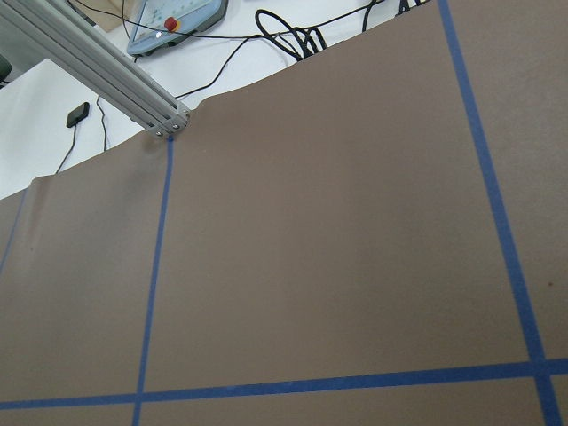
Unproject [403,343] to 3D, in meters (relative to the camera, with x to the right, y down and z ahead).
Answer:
(0.099, 0.109, 0.340)

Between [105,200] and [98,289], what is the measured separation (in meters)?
0.152

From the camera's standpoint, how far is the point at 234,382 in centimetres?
40.4

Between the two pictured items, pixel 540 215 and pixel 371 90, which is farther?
pixel 371 90

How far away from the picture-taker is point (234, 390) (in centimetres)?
40.1

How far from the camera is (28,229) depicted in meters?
0.734

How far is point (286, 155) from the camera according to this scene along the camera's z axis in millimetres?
490

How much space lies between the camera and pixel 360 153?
43.6 centimetres

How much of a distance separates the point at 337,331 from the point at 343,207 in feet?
0.408

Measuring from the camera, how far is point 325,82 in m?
0.505

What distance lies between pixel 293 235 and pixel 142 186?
0.942 ft

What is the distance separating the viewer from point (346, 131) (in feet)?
1.501

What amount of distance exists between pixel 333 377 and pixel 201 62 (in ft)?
2.353

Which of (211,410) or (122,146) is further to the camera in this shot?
(122,146)

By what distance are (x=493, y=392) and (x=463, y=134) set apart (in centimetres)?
22.4

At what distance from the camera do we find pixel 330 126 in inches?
18.60

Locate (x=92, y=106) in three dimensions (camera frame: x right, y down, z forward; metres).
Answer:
(-0.487, -0.267, 1.041)

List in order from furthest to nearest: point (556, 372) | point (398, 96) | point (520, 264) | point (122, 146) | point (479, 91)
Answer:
point (122, 146) > point (398, 96) > point (479, 91) > point (520, 264) > point (556, 372)

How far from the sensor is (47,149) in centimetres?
107.6

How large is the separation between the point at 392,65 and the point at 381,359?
0.316m

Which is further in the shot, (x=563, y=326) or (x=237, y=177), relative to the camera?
(x=237, y=177)

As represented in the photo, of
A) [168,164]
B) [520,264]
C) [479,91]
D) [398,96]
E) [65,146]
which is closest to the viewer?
[520,264]

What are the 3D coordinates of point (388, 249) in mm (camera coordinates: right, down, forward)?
(96, 35, 379)
